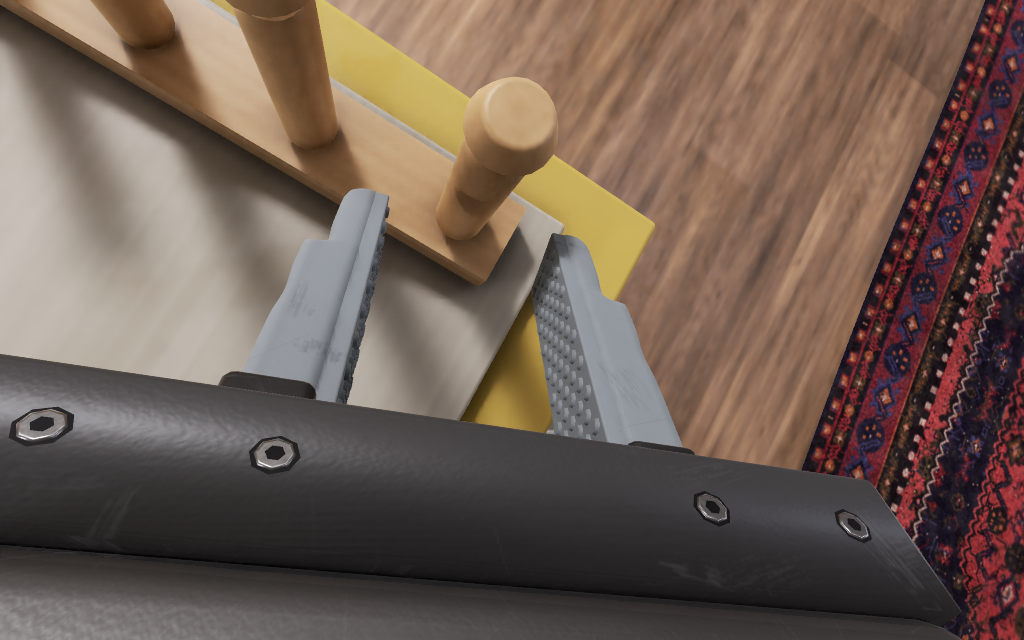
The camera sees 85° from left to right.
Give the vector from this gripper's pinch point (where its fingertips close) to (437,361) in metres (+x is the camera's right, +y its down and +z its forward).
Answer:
(-0.016, 0.036, 0.067)

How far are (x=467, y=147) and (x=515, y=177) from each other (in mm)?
13

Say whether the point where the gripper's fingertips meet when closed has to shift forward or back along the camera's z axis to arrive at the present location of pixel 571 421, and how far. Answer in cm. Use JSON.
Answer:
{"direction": "back", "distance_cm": 4.4}

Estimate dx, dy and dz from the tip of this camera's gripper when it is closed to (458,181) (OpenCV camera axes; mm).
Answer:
(-2, -17, 0)

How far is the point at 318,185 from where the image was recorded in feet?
0.66

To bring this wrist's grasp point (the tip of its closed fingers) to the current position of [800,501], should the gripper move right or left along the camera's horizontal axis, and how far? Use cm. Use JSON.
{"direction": "right", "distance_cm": 5.1}

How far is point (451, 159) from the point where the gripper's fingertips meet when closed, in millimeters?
86

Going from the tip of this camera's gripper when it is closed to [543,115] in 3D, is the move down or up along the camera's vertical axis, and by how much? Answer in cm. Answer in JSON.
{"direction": "up", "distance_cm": 2.3}

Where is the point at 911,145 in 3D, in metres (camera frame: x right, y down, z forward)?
(0.977, -0.427, 1.367)

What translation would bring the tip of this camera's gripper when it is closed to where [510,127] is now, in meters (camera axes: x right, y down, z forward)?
(0.012, -0.020, -0.034)

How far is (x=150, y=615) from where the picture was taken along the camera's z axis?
42 mm

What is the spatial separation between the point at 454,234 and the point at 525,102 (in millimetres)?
84

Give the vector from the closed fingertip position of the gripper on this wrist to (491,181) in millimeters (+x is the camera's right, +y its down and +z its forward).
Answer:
(8, -14, -15)

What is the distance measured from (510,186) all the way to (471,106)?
2.5cm

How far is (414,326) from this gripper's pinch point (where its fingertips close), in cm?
7.4

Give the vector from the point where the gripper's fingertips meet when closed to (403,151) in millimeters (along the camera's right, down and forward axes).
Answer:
(-26, -41, 50)

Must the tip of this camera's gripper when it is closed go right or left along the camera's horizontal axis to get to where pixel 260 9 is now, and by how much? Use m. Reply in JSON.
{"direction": "left", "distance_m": 0.038}

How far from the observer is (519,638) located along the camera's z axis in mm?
48

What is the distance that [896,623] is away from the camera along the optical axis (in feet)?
0.20

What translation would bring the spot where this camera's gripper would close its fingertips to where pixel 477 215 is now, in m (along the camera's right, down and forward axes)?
(0.002, -0.011, 0.017)
